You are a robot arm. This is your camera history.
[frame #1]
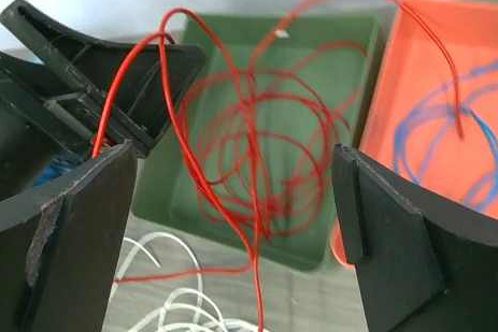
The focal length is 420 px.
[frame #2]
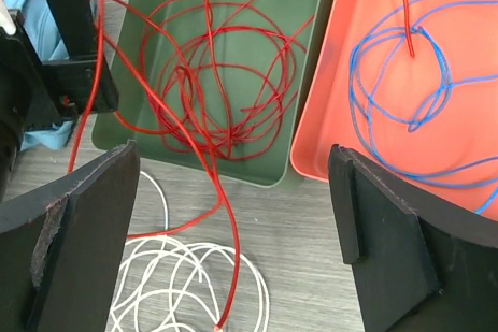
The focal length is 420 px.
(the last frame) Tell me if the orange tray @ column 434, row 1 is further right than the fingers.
Yes
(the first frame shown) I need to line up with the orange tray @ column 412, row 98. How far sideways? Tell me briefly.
Something like 14.3 centimeters to the right.
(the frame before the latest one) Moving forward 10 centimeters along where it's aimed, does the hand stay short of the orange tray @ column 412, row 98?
Yes
